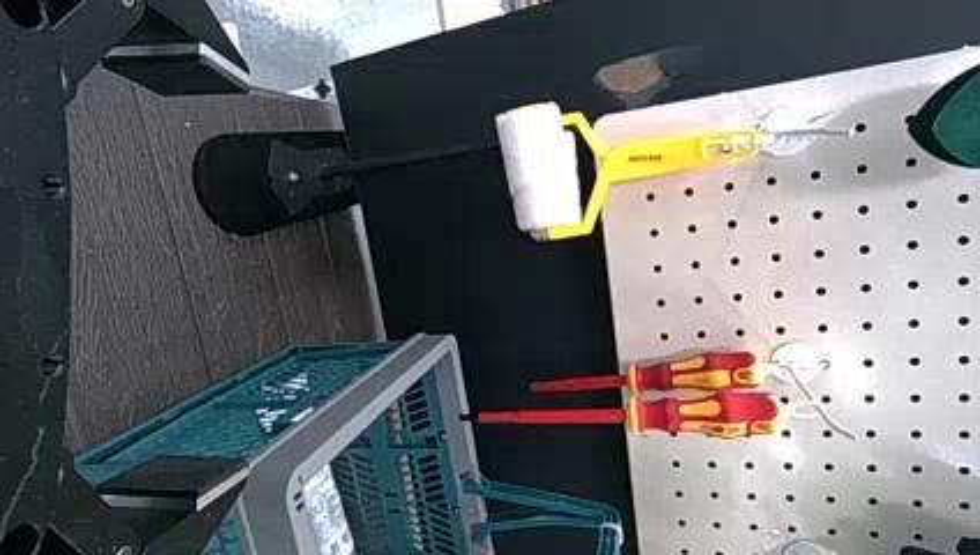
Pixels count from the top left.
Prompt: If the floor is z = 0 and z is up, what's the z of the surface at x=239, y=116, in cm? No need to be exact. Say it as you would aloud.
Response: zero centimetres

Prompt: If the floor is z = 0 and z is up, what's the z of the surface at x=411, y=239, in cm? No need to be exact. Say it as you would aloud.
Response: six centimetres

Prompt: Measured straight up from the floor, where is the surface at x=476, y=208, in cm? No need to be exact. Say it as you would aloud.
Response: fourteen centimetres

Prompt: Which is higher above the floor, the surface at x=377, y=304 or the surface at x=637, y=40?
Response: the surface at x=637, y=40

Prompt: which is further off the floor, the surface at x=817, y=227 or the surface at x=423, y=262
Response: the surface at x=817, y=227

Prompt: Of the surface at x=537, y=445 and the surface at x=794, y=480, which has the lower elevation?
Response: the surface at x=537, y=445

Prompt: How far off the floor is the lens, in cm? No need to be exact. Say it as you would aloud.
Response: thirty-one centimetres

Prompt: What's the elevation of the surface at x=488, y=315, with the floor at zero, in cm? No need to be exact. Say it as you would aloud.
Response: fourteen centimetres

